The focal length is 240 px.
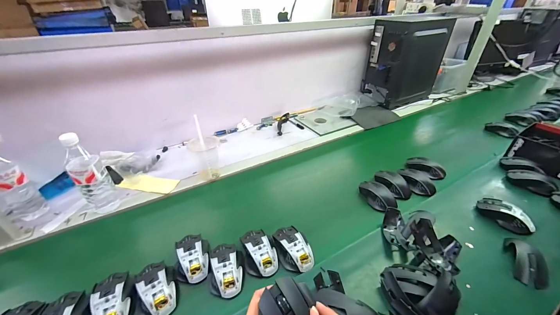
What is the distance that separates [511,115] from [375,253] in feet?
3.671

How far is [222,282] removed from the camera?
469mm

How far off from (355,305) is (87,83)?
0.953 m

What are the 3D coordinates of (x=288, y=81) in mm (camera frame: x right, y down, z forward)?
(37, -352, 1093)

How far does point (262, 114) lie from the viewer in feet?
3.614

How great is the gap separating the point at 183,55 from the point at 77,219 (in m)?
0.586

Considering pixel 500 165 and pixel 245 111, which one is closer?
pixel 500 165

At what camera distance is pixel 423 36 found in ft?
3.311

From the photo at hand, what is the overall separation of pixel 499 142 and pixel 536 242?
1.859 ft

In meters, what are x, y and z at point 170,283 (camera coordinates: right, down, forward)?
(-0.215, 0.249, 0.465)

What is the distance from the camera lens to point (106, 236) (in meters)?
0.624

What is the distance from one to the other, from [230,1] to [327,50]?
1.552 feet

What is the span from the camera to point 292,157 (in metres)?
0.863

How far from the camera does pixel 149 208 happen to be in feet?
2.240

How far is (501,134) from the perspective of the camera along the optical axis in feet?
3.241

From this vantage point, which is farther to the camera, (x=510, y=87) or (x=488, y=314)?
(x=510, y=87)

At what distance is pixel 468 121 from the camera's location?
1.239 meters

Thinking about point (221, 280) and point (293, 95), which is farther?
point (293, 95)

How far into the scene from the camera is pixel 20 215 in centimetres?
64.2

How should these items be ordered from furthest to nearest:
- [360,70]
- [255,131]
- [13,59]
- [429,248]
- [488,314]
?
1. [360,70]
2. [255,131]
3. [13,59]
4. [429,248]
5. [488,314]

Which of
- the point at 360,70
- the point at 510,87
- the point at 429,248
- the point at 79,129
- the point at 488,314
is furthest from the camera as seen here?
the point at 510,87

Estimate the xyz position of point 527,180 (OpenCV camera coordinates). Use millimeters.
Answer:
(748, 70, 714)

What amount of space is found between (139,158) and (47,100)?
0.294 m
